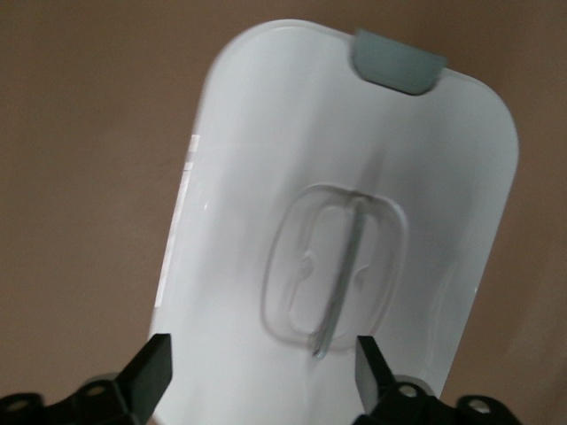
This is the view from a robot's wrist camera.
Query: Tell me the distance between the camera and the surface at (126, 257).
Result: 378 millimetres
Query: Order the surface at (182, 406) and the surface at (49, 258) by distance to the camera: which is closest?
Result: The surface at (182, 406)
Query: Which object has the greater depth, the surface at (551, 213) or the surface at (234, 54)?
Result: The surface at (551, 213)
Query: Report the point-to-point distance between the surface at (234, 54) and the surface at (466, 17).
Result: 275 millimetres
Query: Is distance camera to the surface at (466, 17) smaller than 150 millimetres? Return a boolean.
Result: False
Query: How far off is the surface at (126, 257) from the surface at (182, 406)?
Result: 180 millimetres
